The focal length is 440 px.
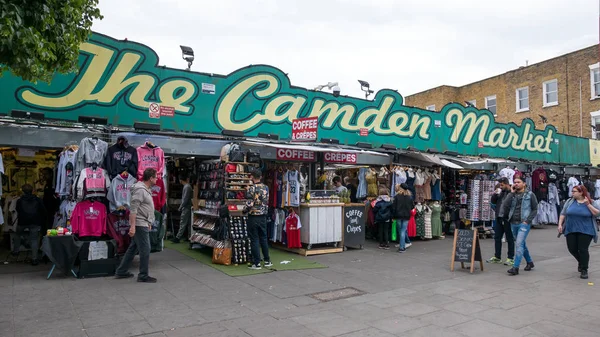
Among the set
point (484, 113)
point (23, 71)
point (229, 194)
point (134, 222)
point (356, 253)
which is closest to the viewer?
point (23, 71)

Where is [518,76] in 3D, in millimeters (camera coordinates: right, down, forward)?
(13644, -5745, 27375)

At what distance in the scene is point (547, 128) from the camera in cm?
1938

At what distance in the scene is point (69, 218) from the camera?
26.0 ft

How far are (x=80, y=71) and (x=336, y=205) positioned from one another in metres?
6.20

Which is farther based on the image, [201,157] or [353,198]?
[353,198]

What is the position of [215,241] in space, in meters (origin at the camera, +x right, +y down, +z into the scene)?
(-1.74, 1.51, 9.04)

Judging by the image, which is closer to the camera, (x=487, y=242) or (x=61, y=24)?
(x=61, y=24)

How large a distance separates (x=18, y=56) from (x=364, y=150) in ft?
29.0

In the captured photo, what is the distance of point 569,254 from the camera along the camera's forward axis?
1037cm

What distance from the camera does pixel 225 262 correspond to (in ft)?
28.3

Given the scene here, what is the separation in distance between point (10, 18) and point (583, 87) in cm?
2659

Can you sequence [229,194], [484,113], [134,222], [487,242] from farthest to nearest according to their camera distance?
[484,113] > [487,242] > [229,194] > [134,222]

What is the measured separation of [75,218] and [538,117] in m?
26.2

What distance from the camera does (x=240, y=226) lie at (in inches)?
344

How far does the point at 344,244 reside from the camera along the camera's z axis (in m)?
10.7

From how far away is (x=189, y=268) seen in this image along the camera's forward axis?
8.38 m

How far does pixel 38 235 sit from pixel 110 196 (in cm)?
223

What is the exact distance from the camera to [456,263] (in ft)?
31.0

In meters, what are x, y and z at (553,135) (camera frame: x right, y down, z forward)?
(11.33, -1.47, 19.59)

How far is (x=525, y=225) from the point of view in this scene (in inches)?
320

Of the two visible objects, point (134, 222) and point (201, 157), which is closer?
point (134, 222)

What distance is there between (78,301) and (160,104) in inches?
200
